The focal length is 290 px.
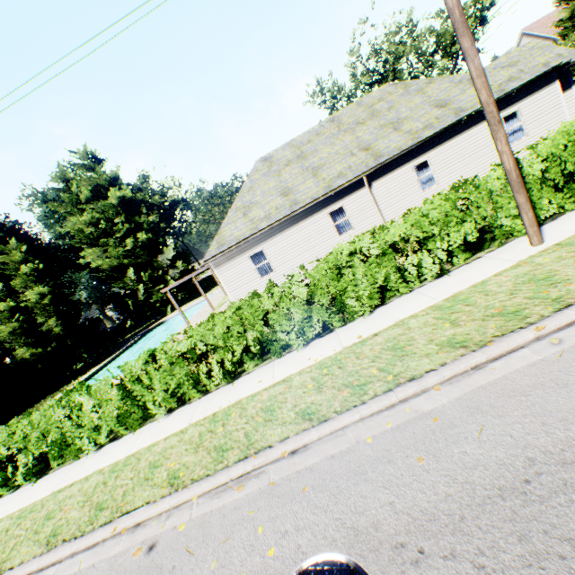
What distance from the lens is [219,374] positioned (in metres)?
7.59

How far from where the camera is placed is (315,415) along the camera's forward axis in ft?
15.5

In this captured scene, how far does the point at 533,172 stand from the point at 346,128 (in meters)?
13.7

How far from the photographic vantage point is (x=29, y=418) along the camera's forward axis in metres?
8.67

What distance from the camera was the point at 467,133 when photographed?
15.0 meters

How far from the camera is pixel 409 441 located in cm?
356

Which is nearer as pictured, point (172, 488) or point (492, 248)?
point (172, 488)

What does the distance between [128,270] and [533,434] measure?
4492 cm

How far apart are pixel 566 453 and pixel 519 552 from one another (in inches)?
40.2

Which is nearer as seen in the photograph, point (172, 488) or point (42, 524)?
point (172, 488)

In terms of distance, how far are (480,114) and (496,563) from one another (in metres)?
18.7

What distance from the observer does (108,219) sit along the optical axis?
37.9 meters

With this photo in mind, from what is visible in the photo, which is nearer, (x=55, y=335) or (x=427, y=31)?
(x=427, y=31)

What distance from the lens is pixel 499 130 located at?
18.4 feet

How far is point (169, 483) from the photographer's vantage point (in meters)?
5.03

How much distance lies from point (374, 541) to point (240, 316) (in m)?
5.46

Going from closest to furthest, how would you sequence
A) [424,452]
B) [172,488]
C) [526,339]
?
[424,452] → [526,339] → [172,488]

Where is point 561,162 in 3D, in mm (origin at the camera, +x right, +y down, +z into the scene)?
(6798, -3104, 7121)

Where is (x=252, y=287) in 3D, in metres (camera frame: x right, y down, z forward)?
(-2.00, -0.03, 16.66)

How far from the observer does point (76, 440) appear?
8008 millimetres

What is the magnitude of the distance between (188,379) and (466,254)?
7.79 m

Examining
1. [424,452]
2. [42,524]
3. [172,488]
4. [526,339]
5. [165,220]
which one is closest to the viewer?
[424,452]

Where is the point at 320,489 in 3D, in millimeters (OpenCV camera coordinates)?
(409, 2513, 3582)
